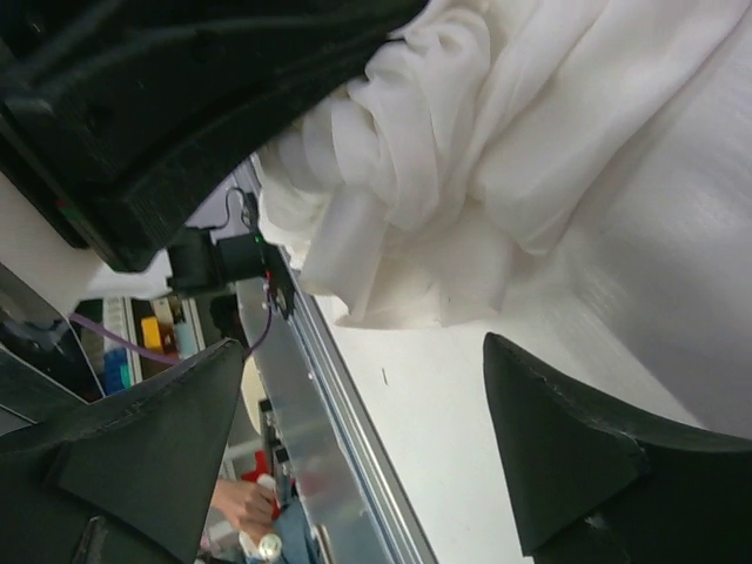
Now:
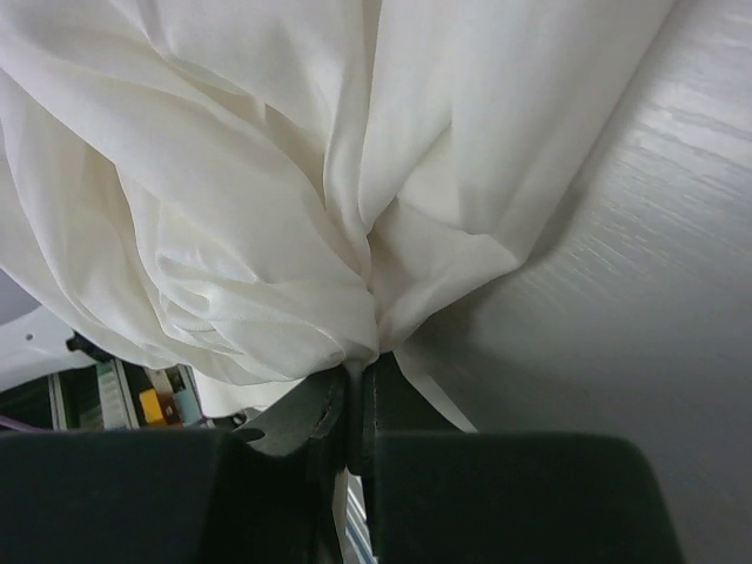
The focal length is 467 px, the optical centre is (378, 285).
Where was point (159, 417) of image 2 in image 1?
[157, 344]
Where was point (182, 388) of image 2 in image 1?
[182, 321]
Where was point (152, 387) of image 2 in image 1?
[154, 315]
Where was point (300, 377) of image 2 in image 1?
moved
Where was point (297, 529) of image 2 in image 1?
on the gripper
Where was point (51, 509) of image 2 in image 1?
on the gripper
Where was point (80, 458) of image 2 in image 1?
on the gripper
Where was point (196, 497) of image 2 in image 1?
on the gripper
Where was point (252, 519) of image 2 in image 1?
on the gripper
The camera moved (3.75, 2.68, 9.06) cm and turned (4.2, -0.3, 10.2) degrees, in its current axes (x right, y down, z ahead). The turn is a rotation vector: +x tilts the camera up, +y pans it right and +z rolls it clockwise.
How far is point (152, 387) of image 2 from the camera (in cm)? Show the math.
Match in image 1: (154, 315)
Lens distortion: small
Without the rotation = (154, 315) rotated by (-4.2, 0.3, -10.2) degrees = (167, 389)
Parallax in x = 167 − 152 = 15 px
Pixels from centre = 167 − 378 = -211 px
Depth = (focal length × move right − pixels from centre × move ahead) / parallax = (467 × 3.75 − (-211) × 9.06) / 15 = (1751.25 − (-1911.66)) / 15 = 3662.91 / 15 = 244.2 cm
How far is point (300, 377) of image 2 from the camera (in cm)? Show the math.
Match in image 1: it moved, so can't triangulate
Depth by eye ≈ 11.4 cm
